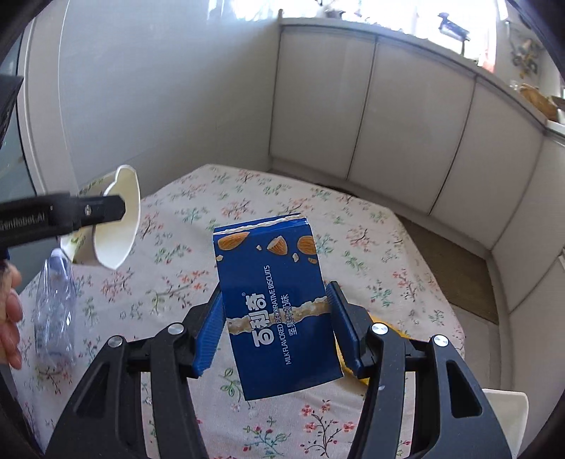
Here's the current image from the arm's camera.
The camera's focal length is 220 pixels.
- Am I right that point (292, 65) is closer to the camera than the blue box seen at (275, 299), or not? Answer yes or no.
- no
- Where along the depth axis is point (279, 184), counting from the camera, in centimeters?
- 40.9 cm
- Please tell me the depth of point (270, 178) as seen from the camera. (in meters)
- 0.421 m
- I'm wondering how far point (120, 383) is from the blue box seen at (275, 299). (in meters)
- 0.079 m
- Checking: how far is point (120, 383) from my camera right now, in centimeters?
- 4.1 cm
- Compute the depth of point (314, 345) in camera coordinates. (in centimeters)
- 9.6 cm
